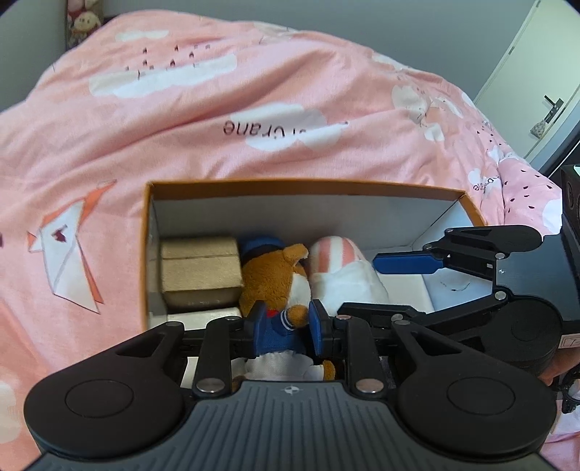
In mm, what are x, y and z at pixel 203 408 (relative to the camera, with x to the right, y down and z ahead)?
(-21, 39, 52)

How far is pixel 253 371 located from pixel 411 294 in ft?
0.69

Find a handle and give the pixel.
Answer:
(554, 108)

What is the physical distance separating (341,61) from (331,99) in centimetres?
9.7

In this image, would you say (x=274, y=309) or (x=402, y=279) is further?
(x=402, y=279)

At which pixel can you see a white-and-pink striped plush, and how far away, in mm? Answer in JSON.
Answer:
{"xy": [340, 270], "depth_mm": 205}

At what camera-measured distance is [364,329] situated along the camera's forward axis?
9.5 cm

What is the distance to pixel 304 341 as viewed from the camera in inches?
6.53

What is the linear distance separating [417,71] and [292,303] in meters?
1.14

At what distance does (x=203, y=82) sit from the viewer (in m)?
0.29

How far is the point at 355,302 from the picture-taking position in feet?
0.56

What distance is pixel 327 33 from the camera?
1.40 m

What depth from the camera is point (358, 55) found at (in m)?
0.40

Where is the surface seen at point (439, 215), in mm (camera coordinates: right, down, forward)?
(164, -30, 268)

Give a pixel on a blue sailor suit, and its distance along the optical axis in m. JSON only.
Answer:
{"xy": [280, 336], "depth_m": 0.165}

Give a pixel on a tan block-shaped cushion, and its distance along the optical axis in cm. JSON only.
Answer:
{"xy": [199, 270], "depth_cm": 17.6}

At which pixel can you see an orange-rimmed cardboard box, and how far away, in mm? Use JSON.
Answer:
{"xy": [290, 186], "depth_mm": 174}

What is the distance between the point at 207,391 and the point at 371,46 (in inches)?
82.78

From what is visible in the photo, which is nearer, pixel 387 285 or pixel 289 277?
pixel 289 277

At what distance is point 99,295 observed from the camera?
0.17m

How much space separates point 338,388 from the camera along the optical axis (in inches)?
2.39

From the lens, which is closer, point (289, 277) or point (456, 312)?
point (456, 312)
